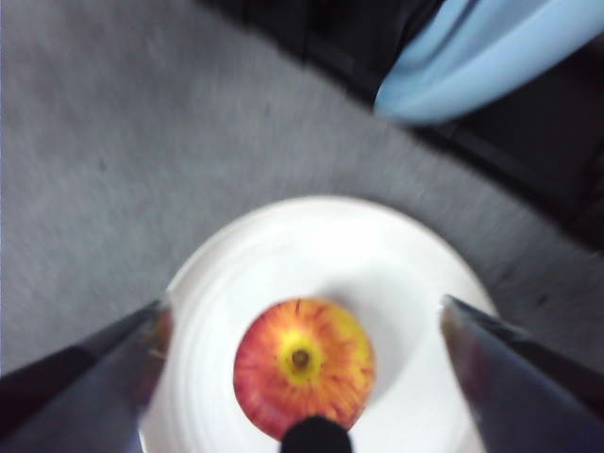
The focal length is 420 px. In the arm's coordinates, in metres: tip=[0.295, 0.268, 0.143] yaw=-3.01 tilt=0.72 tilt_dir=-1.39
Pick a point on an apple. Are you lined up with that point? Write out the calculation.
Apple: at (305, 363)
Going straight down, the gripper lands at: (312, 330)
Gap right in the picture ≈ -0.003 m
Gap up in the picture ≈ -0.015 m
Picture right, in the arm's axes = (cos(yaw), sin(yaw)) = (cos(-3.01), sin(-3.01)) = (-0.991, -0.131)
Picture up, in the arm's axes = (-sin(yaw), cos(yaw)) = (0.131, -0.991)
Move = gap right × picture right + gap up × picture up = -0.003 × (-0.991, -0.131) + (-0.015) × (0.131, -0.991) = (0.001, 0.015) m
New position = tip + move = (0.295, 0.268) + (0.001, 0.015) = (0.296, 0.283) m
Length of the move = √(0.001² + 0.015²) = 0.015 m
Lined up (within 0.02 m)? 0.015 < 0.02, so yes
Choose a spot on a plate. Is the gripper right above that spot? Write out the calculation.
Plate: at (355, 252)
Going straight down, the gripper lands at: (312, 330)
Gap right in the picture ≈ 0.025 m
Gap up in the picture ≈ 0.054 m
Picture right, in the arm's axes = (cos(yaw), sin(yaw)) = (cos(-3.01), sin(-3.01)) = (-0.991, -0.131)
Picture up, in the arm's axes = (-sin(yaw), cos(yaw)) = (0.131, -0.991)
Move = gap right × picture right + gap up × picture up = 0.025 × (-0.991, -0.131) + 0.054 × (0.131, -0.991) = (-0.018, -0.057) m
New position = tip + move = (0.295, 0.268) + (-0.018, -0.057) = (0.277, 0.211) m
Length of the move = √((-0.018)² + (-0.057)²) = 0.060 m
Lined up (within 0.02 m)? 0.060 ≥ 0.02, so no
